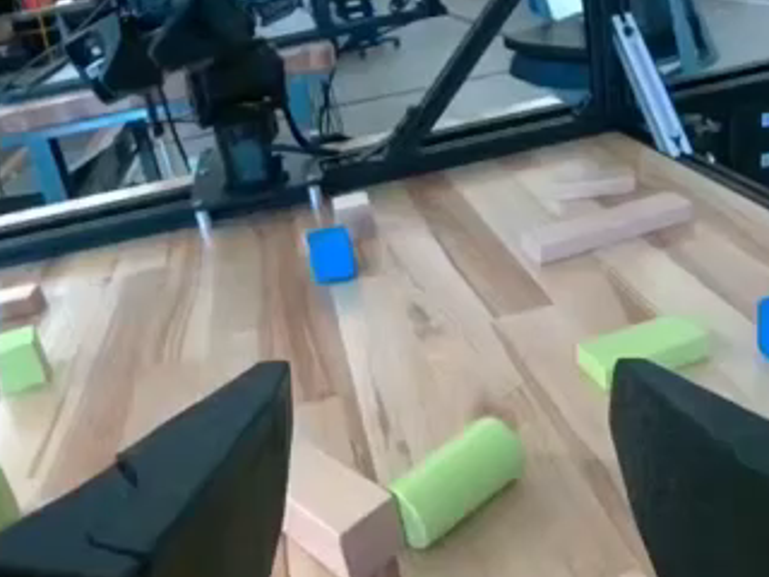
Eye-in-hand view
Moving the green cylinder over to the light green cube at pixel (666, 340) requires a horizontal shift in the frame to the right.
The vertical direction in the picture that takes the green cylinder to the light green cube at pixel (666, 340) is up.
